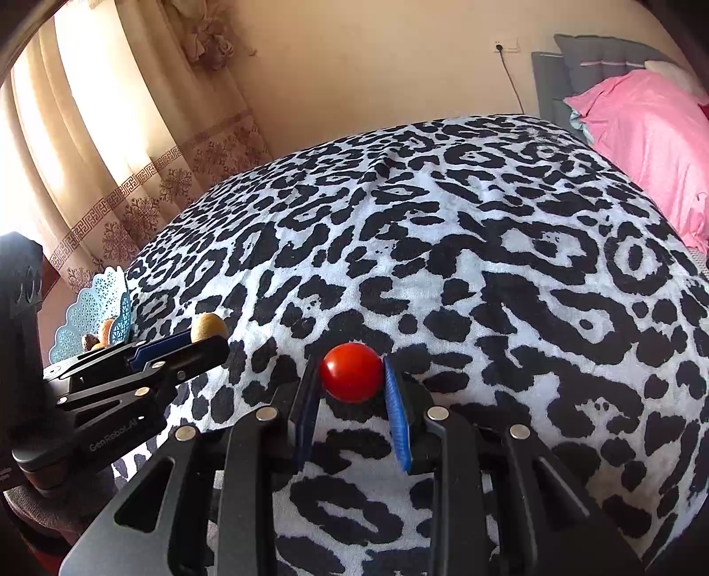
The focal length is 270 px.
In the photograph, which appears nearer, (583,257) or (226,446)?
(226,446)

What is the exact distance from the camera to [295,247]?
0.248m

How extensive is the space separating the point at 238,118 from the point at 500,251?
5.557 ft

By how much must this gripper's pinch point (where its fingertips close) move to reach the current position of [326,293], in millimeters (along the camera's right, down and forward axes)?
(-19, -36, 67)

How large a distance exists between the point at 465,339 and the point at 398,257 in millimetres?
81

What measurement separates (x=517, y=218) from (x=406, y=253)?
96 mm

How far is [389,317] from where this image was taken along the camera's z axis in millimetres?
165

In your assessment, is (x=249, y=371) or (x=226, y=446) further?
(x=249, y=371)

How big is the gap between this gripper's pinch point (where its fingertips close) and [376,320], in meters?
0.045

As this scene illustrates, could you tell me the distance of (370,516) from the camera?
9.4 centimetres

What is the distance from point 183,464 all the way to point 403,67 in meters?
1.654

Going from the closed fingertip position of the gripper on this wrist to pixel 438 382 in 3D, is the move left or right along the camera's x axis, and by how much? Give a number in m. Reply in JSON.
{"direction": "right", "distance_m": 0.043}

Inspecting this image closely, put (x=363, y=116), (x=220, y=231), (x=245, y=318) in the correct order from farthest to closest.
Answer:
(x=363, y=116)
(x=220, y=231)
(x=245, y=318)

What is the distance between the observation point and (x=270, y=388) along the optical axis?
160 millimetres

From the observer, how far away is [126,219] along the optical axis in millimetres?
610

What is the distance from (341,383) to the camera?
0.109m

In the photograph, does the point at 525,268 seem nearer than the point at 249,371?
Yes

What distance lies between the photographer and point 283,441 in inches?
2.70

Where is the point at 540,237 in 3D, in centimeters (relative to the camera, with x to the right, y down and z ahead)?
(13.8, -4.0, 16.2)

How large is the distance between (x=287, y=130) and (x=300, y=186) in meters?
1.420

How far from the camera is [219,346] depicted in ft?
0.480

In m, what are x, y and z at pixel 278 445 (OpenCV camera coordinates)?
(-0.021, 0.044, 0.067)

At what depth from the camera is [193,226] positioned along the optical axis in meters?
0.403

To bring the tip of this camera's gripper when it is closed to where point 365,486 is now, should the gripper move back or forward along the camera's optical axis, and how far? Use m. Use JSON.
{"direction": "back", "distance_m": 0.025}

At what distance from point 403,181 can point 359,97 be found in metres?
1.390

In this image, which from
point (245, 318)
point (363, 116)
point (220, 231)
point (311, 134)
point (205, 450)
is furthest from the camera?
point (311, 134)

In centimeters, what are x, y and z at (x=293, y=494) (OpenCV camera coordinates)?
(-3.0, 10.4, 11.0)
